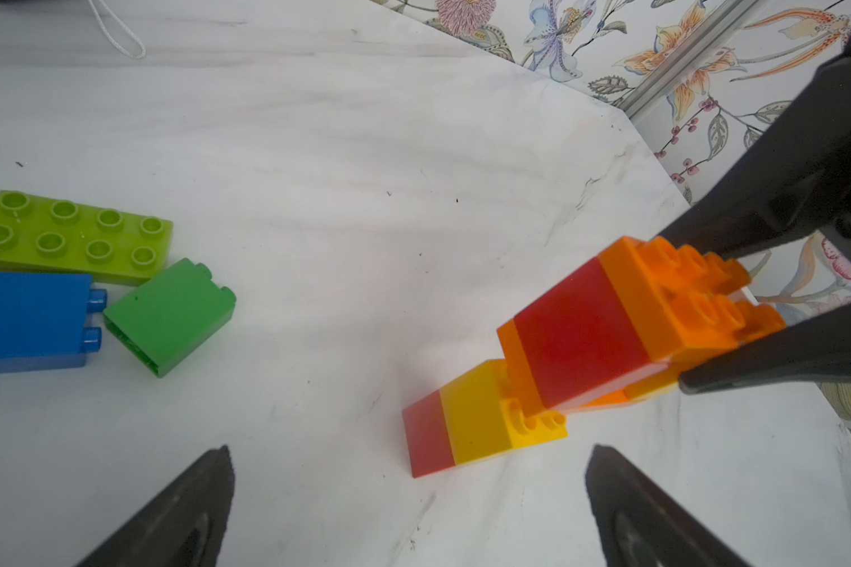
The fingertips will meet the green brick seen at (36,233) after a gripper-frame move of 156 mm left, 25 mm up and 81 mm forward.
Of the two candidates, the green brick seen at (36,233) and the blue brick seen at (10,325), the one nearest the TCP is the blue brick.
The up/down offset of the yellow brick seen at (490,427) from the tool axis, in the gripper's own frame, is 30 mm down.
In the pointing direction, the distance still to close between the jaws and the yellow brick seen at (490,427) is 38 mm.
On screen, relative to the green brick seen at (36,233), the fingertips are lower.
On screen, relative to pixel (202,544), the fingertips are higher.
